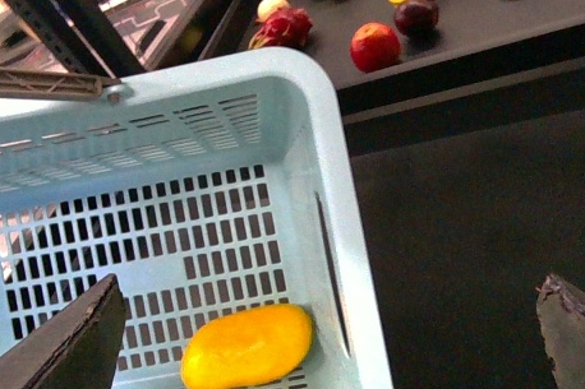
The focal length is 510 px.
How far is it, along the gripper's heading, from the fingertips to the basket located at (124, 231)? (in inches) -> 12.8 in.
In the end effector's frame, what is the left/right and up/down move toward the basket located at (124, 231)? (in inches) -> Left by 6.3 in, down by 9.0 in.
